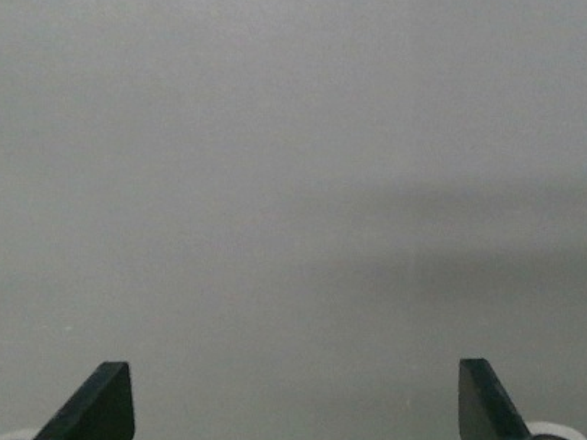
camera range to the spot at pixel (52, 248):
61 cm
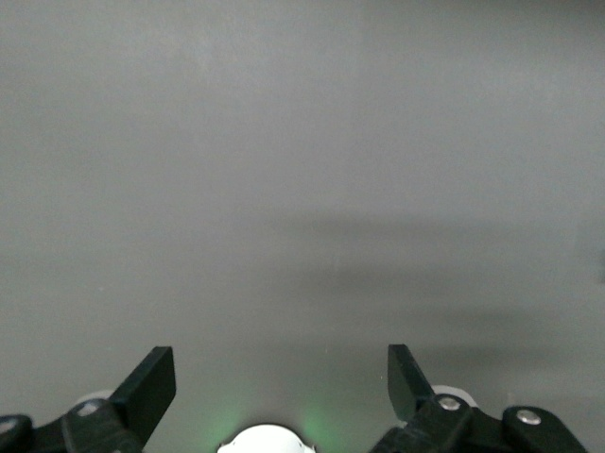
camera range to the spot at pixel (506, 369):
65 cm
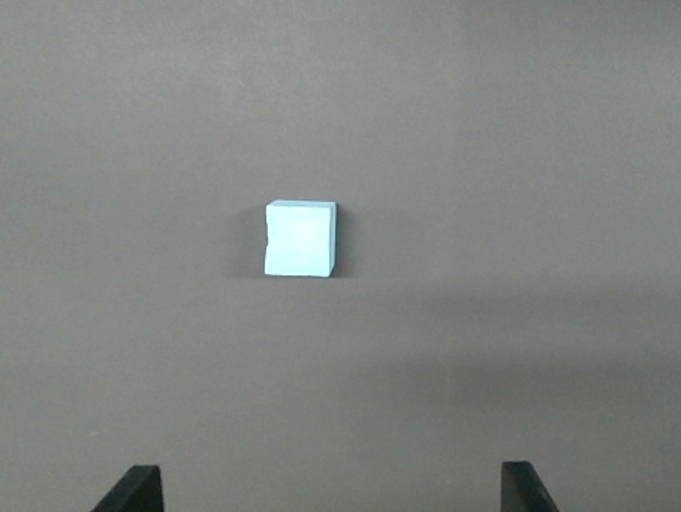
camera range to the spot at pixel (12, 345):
61 cm
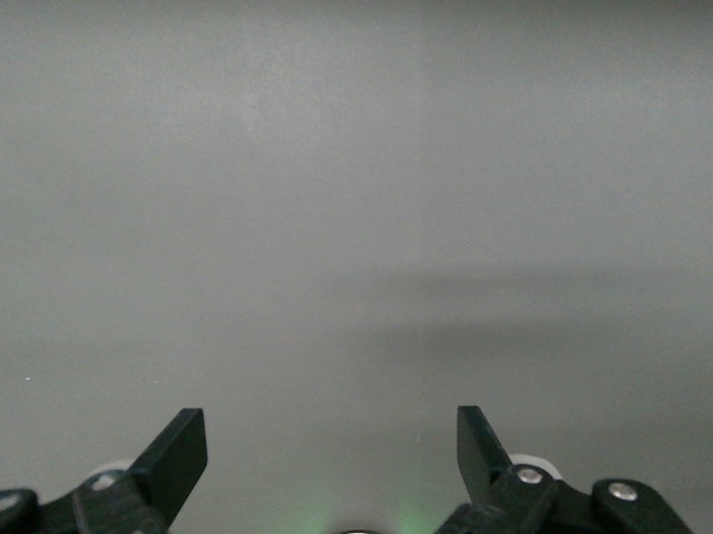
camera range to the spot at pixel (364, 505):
64 cm
